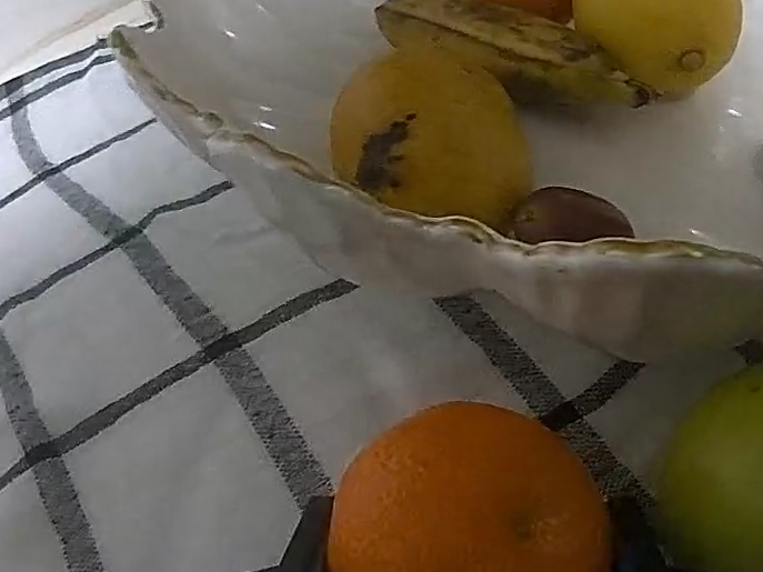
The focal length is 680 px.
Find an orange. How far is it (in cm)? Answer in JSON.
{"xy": [469, 548], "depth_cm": 9.2}
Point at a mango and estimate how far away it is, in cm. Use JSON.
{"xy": [430, 133], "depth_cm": 13.1}
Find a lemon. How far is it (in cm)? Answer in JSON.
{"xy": [658, 6], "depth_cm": 17.6}
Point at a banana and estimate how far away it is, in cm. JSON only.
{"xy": [513, 50], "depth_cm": 18.4}
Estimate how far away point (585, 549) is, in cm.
9.8
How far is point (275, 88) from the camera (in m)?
0.187
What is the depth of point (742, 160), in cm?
19.2
